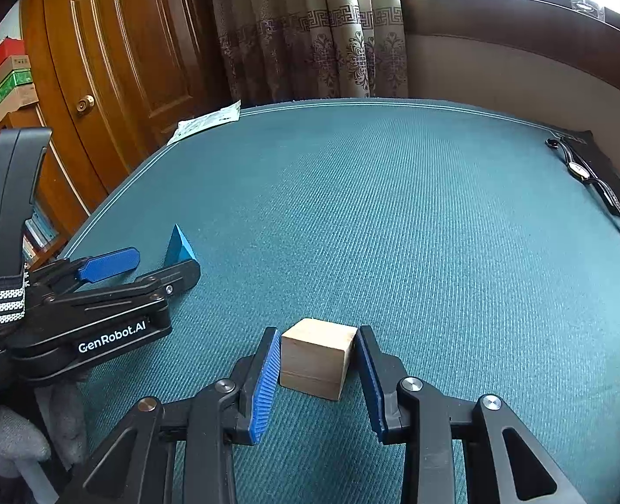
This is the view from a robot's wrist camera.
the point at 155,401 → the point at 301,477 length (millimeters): 70
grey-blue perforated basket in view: No.
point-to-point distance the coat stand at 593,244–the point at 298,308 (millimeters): Not in frame.
